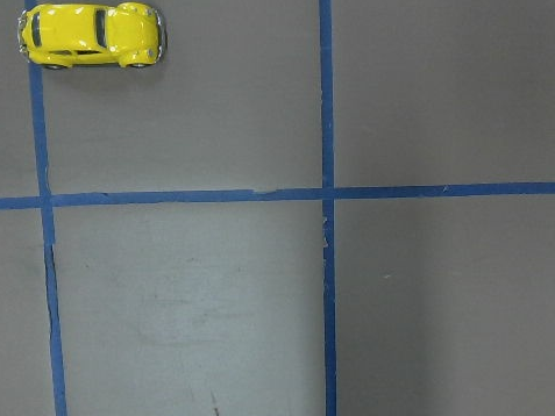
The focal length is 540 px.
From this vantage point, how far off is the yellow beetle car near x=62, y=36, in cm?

Maybe 41.7 cm.

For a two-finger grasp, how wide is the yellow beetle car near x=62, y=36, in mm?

44 mm, roughly.

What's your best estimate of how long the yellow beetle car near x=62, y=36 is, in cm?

I'd put the yellow beetle car near x=62, y=36 at 11.3 cm.

